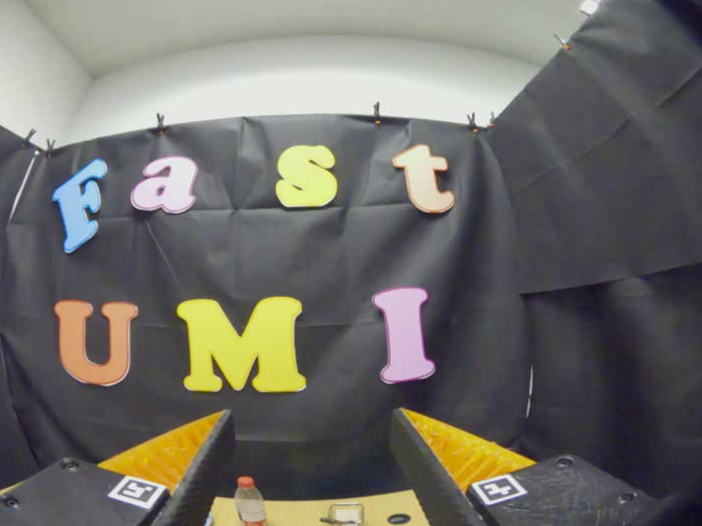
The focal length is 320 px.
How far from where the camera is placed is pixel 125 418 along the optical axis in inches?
26.50

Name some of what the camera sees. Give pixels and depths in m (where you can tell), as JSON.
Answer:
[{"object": "silver toaster", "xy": [347, 523]}, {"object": "small plastic bottle", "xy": [251, 506], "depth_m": 0.417}]

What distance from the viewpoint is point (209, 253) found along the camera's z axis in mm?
878

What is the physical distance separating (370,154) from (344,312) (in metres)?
0.620

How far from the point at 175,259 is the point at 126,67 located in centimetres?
187.5

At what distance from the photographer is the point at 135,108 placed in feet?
4.000

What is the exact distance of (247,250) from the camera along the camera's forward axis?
89.9cm

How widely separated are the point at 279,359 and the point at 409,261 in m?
0.507

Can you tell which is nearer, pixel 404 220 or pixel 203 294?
pixel 203 294

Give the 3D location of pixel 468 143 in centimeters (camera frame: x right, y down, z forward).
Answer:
(45.2, -51.5, 106.7)

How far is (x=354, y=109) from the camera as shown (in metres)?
1.120

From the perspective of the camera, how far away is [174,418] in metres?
0.722

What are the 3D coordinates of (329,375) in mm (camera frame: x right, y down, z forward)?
(-54, 363, 845)

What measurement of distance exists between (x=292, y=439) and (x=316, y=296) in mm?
490

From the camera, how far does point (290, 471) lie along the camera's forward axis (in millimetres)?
733

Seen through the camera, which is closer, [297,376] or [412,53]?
[297,376]

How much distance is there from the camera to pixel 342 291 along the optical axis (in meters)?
0.917
